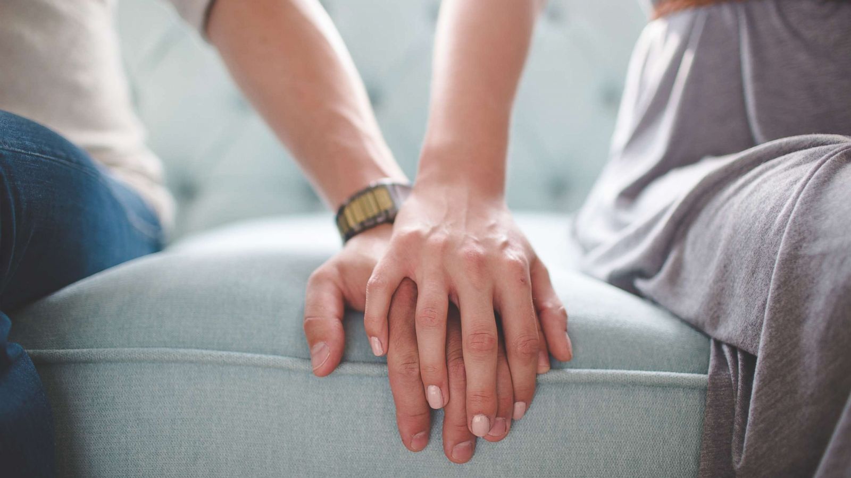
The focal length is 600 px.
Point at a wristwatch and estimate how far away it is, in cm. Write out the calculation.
Position in the image: (371, 206)
Edge pixels: (337, 228), (409, 185)
Size in the image = √((409 − 337)² + (228 − 185)²) = 84 px
True size ≈ 6.0 cm
Depth = focal length × true size ÷ size in the image = 600 × 6.0 ÷ 84 = 42.9 cm
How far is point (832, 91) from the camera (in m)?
0.442
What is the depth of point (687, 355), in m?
0.356
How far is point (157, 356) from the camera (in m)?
0.346
